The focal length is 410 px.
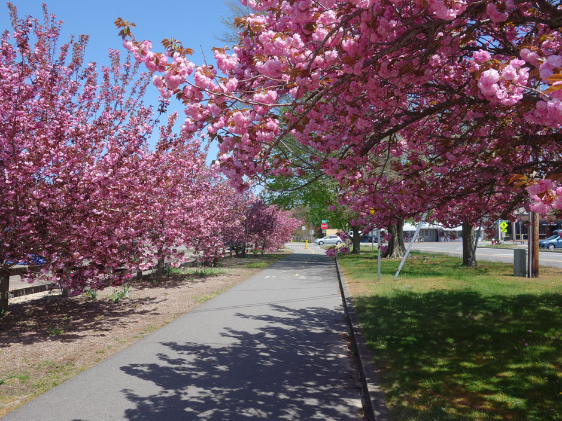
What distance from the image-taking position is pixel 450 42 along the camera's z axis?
4350 millimetres

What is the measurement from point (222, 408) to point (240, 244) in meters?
27.3

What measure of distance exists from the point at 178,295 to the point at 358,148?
9228 mm

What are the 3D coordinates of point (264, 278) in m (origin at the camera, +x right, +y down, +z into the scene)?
(-0.70, 2.97, 17.72)

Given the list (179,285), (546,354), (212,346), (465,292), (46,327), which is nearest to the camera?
(546,354)

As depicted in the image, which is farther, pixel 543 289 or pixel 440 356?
pixel 543 289

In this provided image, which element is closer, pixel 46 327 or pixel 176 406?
pixel 176 406

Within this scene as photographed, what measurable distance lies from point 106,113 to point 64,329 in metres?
4.54

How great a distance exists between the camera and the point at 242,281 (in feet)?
55.3

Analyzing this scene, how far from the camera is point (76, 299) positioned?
39.3 feet

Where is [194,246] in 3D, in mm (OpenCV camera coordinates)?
(-3734, 1531, 17544)

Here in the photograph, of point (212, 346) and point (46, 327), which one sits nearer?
point (212, 346)

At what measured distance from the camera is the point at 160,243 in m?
13.6

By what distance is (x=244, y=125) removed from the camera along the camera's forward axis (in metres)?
4.24

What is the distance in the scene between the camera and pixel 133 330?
8414 mm

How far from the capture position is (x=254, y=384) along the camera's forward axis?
5.24 meters

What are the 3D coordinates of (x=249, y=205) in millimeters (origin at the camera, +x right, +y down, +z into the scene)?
(-2278, -373, 29885)

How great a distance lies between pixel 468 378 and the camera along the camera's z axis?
511 cm

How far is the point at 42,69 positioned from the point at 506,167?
25.7ft

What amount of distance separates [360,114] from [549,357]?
426cm

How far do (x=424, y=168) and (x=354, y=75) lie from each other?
124 inches

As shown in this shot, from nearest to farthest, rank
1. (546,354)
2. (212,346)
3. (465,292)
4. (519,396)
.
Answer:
(519,396), (546,354), (212,346), (465,292)

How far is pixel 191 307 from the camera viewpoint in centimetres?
1089
